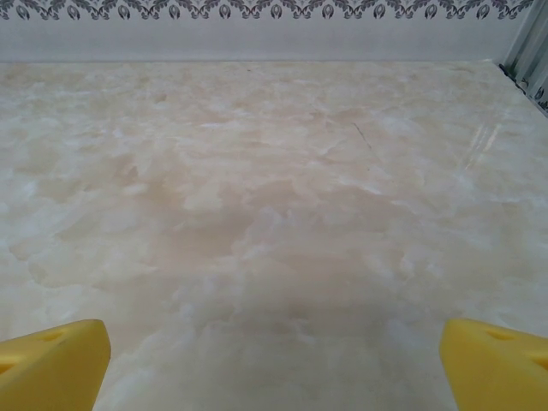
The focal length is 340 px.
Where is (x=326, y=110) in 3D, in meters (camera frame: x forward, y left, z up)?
(0.320, -0.050, 0.093)

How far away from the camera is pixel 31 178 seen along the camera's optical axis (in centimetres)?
25.9

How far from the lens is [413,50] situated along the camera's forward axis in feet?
1.366

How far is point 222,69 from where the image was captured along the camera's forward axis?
0.379 metres

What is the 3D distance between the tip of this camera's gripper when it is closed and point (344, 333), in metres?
0.095

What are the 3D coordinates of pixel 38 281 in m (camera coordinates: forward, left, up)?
(0.198, 0.140, -0.043)

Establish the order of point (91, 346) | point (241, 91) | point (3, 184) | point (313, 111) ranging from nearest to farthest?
point (91, 346), point (3, 184), point (313, 111), point (241, 91)

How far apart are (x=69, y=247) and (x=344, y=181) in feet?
0.637

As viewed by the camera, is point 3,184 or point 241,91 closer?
point 3,184

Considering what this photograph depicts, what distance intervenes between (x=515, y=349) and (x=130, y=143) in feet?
0.956

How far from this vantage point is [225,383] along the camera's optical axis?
160 millimetres

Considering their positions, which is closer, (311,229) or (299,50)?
(311,229)

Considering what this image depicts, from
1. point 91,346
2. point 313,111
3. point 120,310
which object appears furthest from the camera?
point 313,111

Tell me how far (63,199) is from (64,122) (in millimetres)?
108

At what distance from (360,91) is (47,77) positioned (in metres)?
0.342

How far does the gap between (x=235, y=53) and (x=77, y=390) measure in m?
0.419

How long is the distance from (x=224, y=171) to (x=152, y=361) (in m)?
0.144

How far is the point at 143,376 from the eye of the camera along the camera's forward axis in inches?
6.40

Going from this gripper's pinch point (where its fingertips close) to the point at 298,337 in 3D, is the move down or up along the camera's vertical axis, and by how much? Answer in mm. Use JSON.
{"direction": "down", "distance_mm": 32}

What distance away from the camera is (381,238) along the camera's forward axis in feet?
0.716

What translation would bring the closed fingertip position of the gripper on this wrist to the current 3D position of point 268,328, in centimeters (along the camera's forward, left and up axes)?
(8.5, 0.4, -2.8)

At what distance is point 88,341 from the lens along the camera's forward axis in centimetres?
8.5

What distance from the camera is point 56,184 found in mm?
255

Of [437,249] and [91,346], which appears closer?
[91,346]

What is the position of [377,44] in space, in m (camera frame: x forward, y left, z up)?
(0.413, -0.127, 0.203)

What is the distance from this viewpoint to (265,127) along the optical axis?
11.91 inches

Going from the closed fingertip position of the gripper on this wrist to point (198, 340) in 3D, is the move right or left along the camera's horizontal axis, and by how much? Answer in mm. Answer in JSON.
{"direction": "left", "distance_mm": 40}
